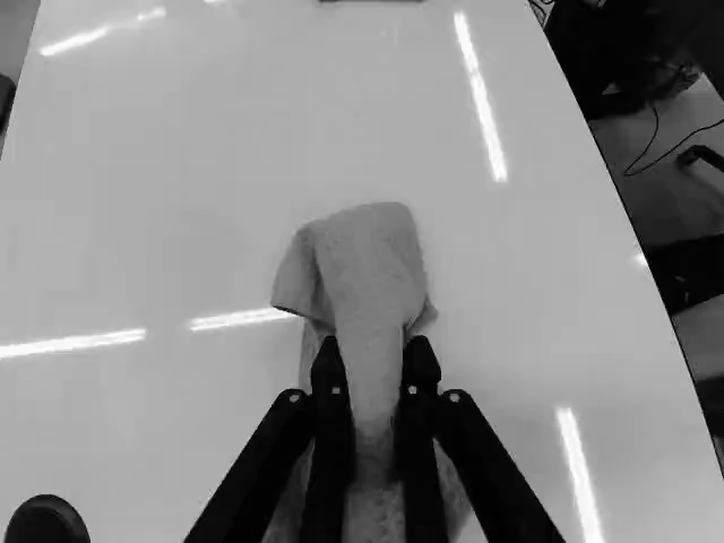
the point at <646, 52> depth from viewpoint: 35.3 inches
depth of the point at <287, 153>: 9.4 inches
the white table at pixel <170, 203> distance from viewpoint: 9.2 inches
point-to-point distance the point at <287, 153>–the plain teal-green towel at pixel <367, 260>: 5.3 inches
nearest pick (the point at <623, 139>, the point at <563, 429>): The point at <563, 429>
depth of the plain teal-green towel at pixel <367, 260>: 7.2 inches
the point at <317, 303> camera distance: 7.4 inches
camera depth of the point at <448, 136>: 9.4 inches
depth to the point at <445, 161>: 9.2 inches
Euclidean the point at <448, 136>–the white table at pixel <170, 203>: 9.9 inches
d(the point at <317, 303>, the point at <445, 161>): 6.4 inches
